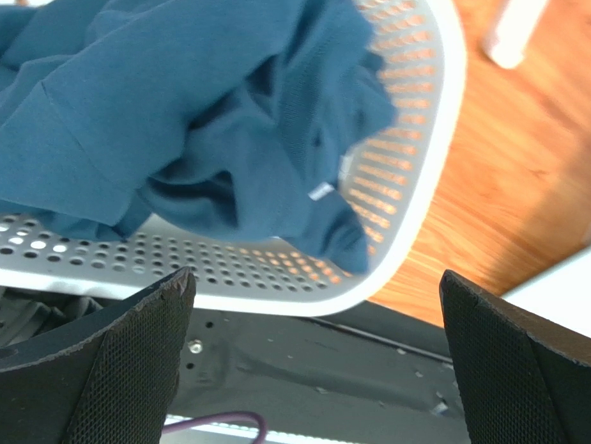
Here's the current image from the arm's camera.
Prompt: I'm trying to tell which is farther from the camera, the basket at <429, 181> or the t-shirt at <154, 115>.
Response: The basket.

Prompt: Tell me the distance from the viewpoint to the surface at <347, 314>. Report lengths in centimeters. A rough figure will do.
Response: 41 centimeters.

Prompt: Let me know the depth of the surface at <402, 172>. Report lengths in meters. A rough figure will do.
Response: 0.31 meters.

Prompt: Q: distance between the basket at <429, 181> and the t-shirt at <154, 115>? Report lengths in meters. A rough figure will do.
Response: 0.19 meters.

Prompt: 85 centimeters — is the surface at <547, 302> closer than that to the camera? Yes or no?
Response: Yes.

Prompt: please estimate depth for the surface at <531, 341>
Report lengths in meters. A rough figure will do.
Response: 0.08 meters.

